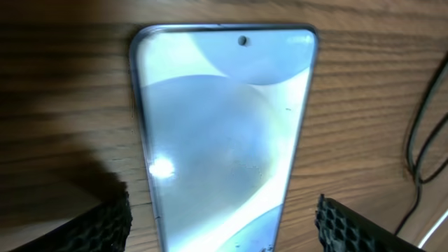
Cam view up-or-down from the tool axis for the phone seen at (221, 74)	up
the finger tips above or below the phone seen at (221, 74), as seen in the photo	below
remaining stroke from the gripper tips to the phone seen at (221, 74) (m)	0.011
